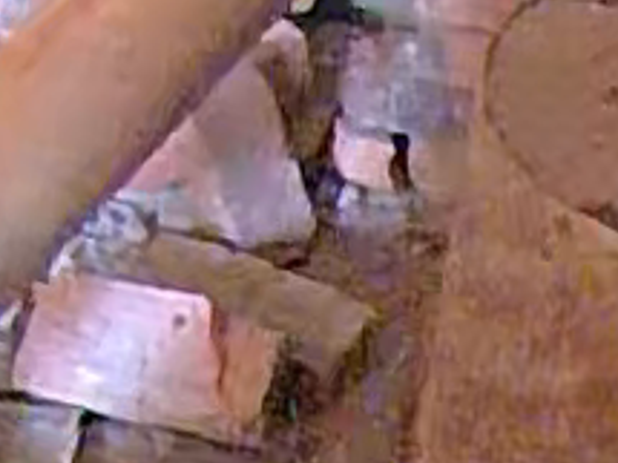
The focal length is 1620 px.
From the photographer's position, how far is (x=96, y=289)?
1.143 meters

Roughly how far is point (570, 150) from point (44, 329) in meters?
0.414

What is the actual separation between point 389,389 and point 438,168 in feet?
0.703

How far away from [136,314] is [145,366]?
0.122 feet

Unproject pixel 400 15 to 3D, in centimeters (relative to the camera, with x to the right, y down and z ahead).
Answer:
(7.6, -18.0, 136.0)

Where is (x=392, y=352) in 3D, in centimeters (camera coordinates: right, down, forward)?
(6.3, 9.1, 122.2)

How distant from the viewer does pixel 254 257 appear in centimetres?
125.8

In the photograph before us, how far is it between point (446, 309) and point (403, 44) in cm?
27.6

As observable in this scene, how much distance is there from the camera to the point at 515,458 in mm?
1121

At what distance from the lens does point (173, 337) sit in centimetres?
112.7

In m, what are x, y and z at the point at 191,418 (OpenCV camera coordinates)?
(-0.083, 0.131, 1.125)

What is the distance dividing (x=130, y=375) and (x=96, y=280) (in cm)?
7.2

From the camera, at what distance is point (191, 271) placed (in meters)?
1.272

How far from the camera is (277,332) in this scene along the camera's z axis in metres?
1.249

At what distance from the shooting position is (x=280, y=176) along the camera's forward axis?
4.130 feet

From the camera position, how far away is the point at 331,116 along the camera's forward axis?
4.362 feet

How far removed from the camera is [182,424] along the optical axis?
112.5cm
